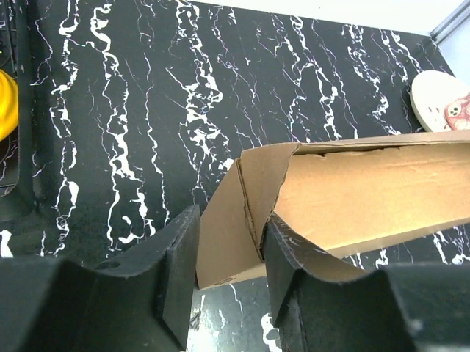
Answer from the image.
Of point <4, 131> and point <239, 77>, point <4, 131> is higher.
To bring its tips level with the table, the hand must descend 7.1 inches.
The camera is 12.5 inches above the table.
